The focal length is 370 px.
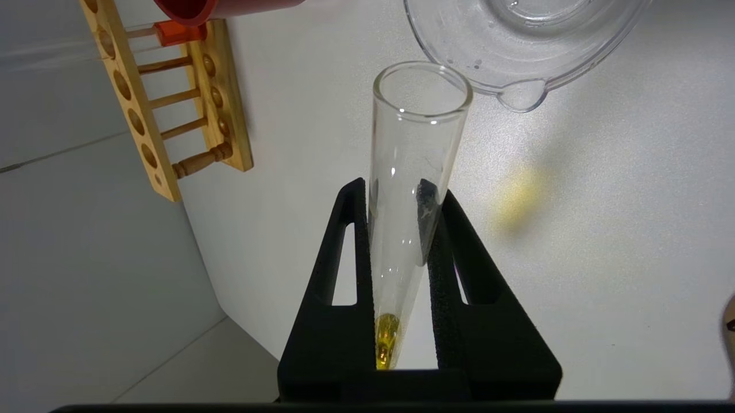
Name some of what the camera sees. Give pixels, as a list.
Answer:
- clear container (454, 62)

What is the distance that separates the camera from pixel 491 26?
170 millimetres

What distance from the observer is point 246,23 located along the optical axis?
0.285 meters

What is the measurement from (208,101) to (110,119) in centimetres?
20.4

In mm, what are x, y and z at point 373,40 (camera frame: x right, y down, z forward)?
(6, -97, 219)

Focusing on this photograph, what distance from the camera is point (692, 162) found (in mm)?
148

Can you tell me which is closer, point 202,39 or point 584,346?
point 584,346

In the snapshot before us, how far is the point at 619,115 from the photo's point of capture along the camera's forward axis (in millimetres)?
156

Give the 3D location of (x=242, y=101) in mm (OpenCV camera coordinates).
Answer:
(-111, -94, 337)

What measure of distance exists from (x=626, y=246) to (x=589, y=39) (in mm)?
100

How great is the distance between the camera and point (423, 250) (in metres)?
0.114

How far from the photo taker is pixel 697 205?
0.153 meters

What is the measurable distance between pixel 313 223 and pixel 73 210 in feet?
1.115

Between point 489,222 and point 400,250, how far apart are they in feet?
0.423

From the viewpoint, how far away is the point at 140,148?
0.311m

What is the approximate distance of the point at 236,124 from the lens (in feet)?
1.127

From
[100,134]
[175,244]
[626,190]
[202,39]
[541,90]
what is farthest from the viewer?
[175,244]

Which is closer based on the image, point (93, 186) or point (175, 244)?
point (93, 186)
